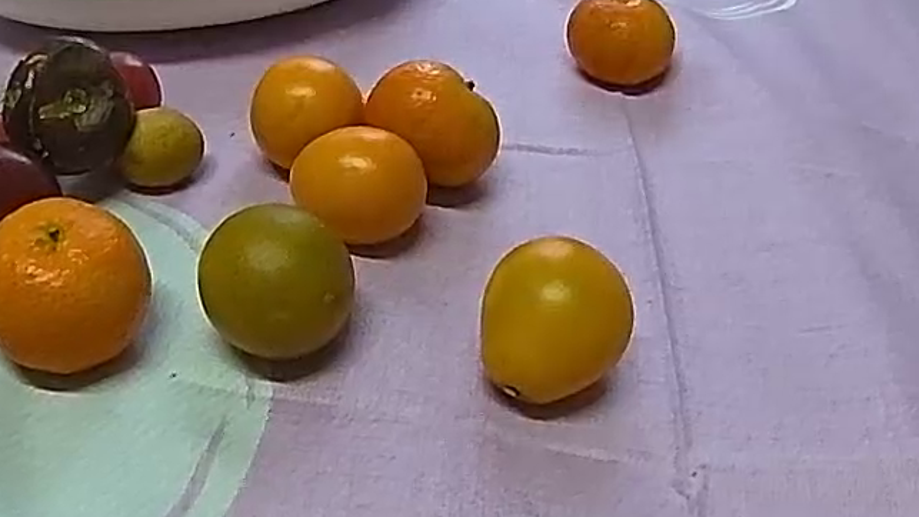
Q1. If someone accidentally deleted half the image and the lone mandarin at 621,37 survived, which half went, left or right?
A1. left

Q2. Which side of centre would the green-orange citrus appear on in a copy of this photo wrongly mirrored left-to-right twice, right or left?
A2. left

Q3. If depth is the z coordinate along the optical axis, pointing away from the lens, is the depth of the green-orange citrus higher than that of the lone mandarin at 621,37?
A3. no

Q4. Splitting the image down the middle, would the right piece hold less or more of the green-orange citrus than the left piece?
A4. less

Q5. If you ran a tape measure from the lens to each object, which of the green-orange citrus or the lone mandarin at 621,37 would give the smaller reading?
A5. the green-orange citrus

